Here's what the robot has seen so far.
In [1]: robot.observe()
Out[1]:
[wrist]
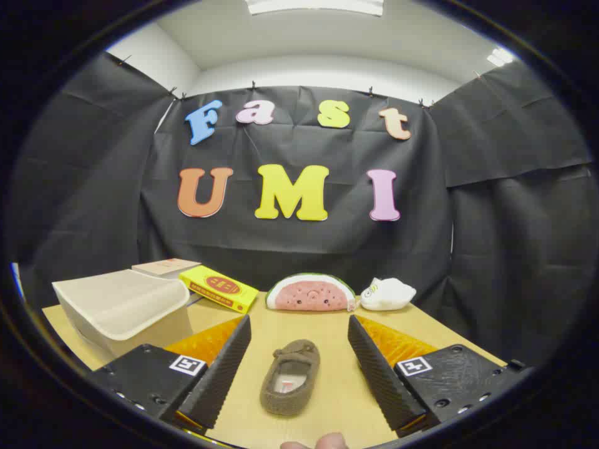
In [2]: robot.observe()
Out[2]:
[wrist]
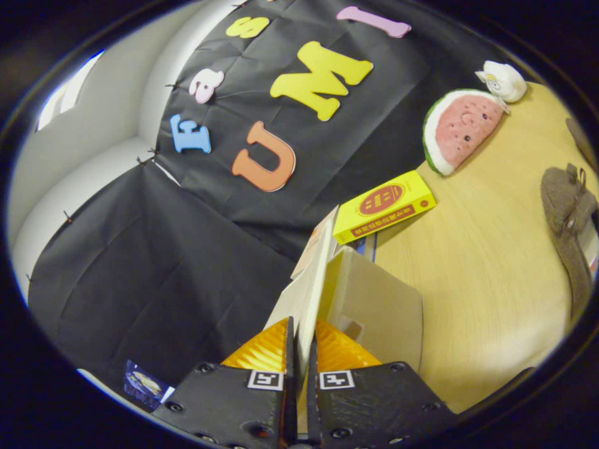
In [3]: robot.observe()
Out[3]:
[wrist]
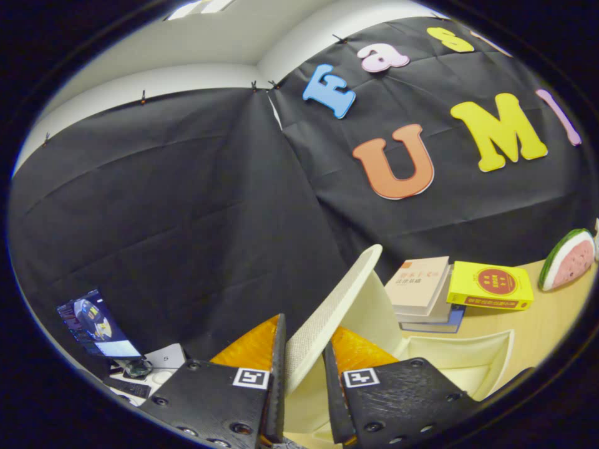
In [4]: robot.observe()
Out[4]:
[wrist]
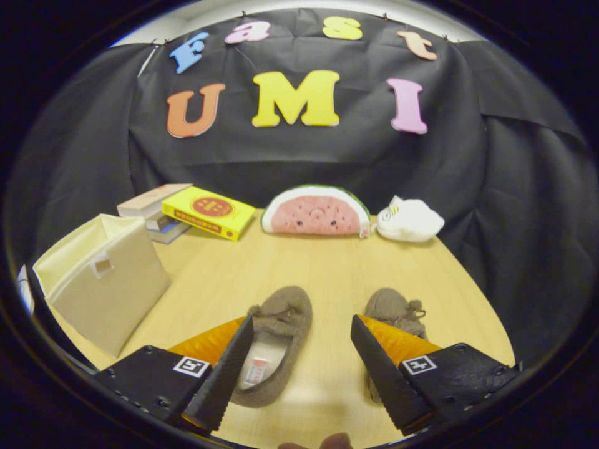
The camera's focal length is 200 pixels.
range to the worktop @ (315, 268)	0.428 m
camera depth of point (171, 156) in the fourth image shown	0.806 m
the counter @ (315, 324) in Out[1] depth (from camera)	0.532 m
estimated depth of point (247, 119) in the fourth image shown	0.723 m
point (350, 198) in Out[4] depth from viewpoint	0.519 m
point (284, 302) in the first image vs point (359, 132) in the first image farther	Point (359, 132) in the first image
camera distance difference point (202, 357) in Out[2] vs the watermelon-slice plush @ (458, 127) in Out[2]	0.428 m
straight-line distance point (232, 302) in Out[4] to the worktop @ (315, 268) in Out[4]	0.195 m
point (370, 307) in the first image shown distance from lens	0.603 m
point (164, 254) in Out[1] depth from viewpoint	0.970 m
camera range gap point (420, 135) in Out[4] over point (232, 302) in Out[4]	0.342 m
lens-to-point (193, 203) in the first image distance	0.993 m
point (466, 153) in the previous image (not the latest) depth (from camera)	0.497 m
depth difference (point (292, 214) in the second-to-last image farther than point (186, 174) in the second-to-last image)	0.216 m
